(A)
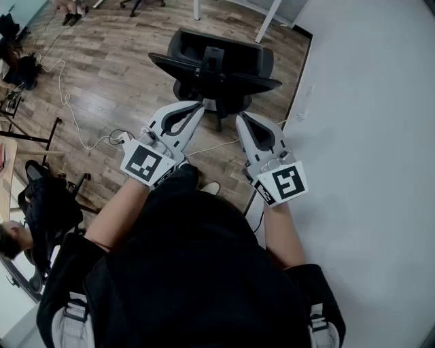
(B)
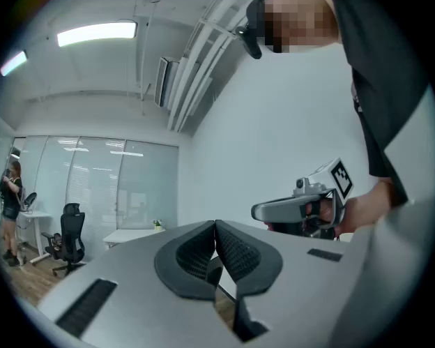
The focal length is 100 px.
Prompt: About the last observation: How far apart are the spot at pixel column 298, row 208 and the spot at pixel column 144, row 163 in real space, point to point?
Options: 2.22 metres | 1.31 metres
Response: 2.22 metres

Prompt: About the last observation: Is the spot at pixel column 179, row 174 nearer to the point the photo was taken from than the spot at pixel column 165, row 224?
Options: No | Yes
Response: No

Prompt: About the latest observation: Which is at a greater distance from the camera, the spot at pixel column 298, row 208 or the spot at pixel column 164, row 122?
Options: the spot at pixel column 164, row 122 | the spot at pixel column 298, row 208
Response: the spot at pixel column 164, row 122

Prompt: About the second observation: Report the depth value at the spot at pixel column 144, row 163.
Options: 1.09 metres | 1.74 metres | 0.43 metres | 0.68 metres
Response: 1.74 metres

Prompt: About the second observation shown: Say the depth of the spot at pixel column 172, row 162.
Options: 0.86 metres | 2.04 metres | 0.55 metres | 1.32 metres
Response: 2.04 metres

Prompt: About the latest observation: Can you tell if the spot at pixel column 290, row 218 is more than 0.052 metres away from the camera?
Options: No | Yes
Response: Yes

